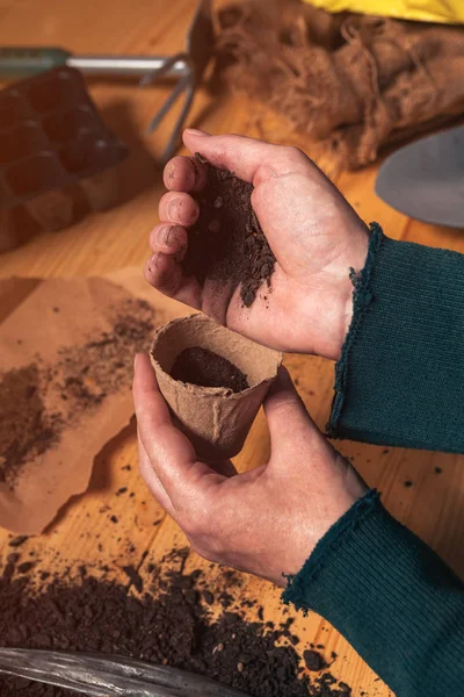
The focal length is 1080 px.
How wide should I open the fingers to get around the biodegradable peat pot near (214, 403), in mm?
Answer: ~80mm.
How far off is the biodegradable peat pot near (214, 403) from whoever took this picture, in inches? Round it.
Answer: ~22in.
